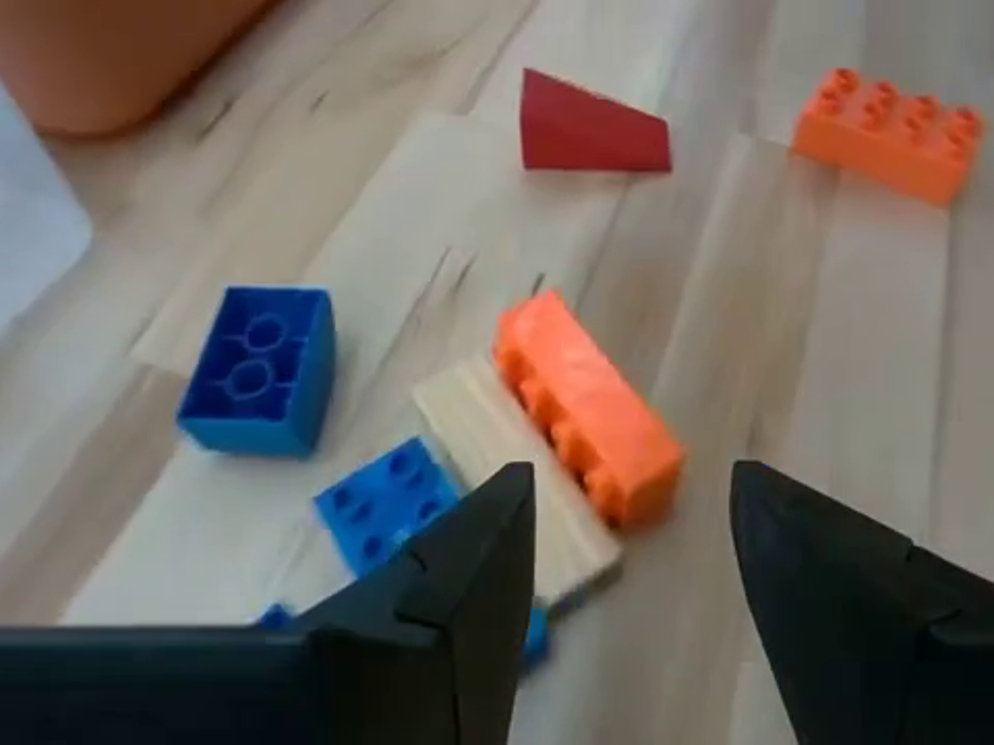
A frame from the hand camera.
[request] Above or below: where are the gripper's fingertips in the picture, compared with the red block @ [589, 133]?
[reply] below
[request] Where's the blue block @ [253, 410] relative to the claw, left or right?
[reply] left
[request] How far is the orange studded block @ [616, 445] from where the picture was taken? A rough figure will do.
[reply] about 172 mm
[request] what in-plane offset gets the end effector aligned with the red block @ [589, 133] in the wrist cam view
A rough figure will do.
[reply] left 3 mm / up 56 mm
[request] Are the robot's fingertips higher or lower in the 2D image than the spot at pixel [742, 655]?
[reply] higher
